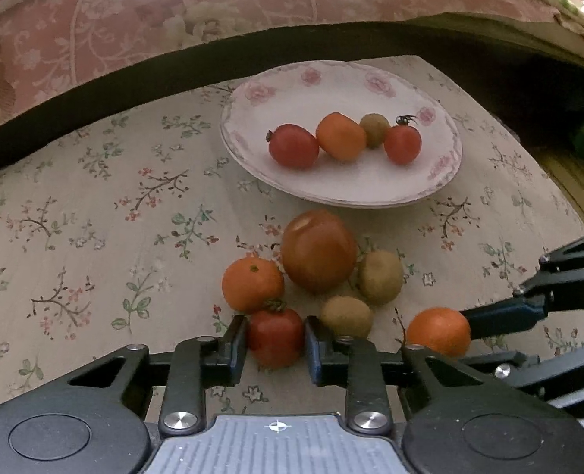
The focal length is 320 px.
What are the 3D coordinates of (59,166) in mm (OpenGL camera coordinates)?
(-219, 70, -243)

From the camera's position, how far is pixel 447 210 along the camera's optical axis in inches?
8.71

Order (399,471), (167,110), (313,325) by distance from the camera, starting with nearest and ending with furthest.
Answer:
(399,471), (313,325), (167,110)

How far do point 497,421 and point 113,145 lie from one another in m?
0.318

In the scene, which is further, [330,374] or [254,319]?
[254,319]

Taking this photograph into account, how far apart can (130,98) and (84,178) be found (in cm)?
10.2

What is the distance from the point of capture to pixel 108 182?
0.230 metres

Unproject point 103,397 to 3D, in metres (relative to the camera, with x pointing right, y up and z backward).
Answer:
(-0.043, -0.037, -0.058)

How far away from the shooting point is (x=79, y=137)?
0.265 m

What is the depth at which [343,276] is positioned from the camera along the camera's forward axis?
169 mm

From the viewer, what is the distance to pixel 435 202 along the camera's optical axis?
0.741ft

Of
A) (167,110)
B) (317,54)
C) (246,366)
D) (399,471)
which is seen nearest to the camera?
(399,471)

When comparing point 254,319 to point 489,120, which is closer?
point 254,319

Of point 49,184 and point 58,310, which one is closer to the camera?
point 58,310

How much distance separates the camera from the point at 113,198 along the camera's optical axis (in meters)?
0.221

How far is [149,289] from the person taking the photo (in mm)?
180

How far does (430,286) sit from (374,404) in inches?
5.60

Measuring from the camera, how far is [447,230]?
0.691 feet

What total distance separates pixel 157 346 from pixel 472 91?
571mm

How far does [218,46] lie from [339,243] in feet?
0.797

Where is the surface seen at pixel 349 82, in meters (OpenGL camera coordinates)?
(0.056, 0.147, -0.280)

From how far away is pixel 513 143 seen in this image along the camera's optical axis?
10.79 inches

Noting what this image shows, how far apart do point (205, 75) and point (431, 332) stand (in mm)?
305
